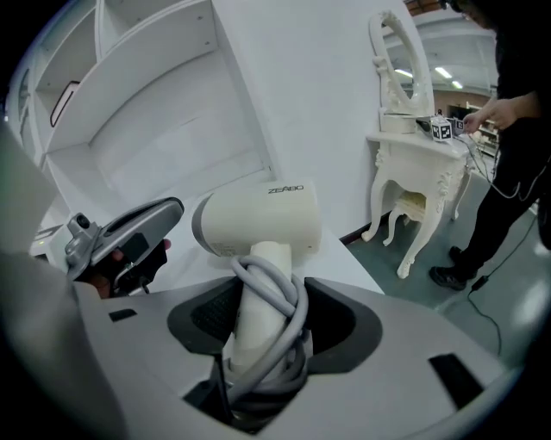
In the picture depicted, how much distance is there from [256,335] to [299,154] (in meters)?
0.595

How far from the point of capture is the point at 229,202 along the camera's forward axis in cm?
9.5

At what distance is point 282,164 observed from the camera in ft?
1.744

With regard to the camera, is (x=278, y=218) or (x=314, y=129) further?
(x=314, y=129)

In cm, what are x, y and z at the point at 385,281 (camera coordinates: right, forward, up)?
(84.3, 77.5, -48.3)

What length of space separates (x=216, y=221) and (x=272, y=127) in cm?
49.9

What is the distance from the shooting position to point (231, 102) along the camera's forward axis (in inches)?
13.90

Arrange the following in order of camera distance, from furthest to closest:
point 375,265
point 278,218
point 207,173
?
point 375,265 → point 207,173 → point 278,218

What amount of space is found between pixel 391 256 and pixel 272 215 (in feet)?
4.227

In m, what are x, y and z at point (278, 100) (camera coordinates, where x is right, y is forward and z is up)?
(0.010, 0.383, 0.449)

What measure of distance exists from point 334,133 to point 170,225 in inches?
26.46

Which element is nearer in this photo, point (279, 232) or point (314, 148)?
point (279, 232)

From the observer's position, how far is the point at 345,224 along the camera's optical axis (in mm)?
862

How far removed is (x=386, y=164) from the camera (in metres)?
0.529

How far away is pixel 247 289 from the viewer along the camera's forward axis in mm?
78

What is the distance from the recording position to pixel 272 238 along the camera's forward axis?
0.095 meters

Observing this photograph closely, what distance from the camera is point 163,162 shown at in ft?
1.312

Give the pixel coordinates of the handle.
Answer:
(258, 301)

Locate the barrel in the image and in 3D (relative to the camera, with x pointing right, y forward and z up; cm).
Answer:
(258,215), at (-1.2, 9.1, 0.3)
